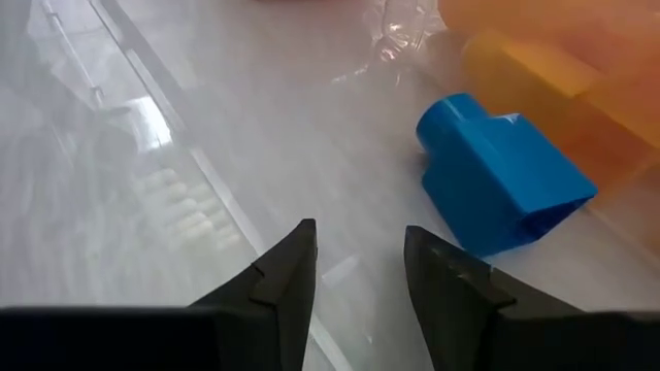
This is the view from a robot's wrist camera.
Relative to the camera, pixel (535, 203) sits at a depth of 100 millimeters.
From the viewpoint of this photo, pixel (153, 220) is 118 millimeters away.
The 3D distance between pixel (153, 220) and pixel (639, 177) comes to 182 millimeters.
